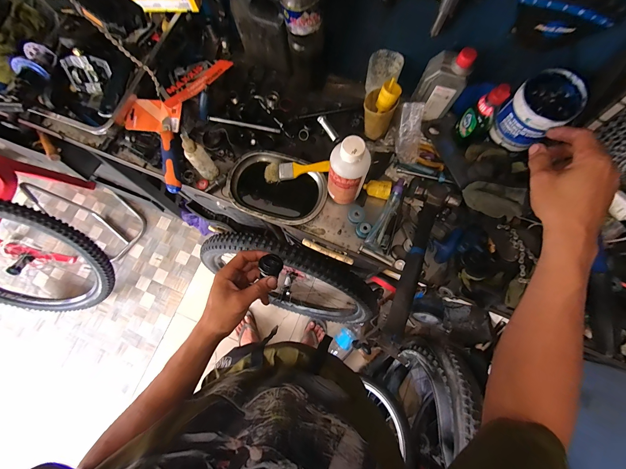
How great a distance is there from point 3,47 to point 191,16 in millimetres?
434

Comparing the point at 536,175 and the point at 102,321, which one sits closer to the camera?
the point at 536,175

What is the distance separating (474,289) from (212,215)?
0.803 metres

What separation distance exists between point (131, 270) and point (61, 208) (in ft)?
1.916

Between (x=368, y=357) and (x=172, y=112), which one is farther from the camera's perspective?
(x=368, y=357)

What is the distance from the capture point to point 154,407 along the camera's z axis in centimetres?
36.8

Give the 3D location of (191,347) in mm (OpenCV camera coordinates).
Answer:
(-172, 160, 385)

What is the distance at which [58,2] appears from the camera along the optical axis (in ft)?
2.023

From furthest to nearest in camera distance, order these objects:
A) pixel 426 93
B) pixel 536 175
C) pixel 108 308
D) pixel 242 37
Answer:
1. pixel 108 308
2. pixel 242 37
3. pixel 426 93
4. pixel 536 175

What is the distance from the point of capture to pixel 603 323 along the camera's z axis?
1.523 ft

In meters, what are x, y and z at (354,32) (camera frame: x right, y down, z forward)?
(0.089, -0.435, 0.585)

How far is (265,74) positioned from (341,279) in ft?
1.932

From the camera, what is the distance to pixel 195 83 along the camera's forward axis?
654 mm

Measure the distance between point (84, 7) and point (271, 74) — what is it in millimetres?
366

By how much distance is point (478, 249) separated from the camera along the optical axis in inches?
21.52

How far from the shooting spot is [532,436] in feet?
0.855

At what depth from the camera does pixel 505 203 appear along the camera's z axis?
0.516 m

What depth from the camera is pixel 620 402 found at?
643 mm

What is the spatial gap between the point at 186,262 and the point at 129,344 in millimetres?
491

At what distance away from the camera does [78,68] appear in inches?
23.49

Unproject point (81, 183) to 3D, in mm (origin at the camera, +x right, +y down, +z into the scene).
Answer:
(-1447, -317, 1707)

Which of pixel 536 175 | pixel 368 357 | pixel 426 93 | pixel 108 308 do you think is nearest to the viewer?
pixel 536 175
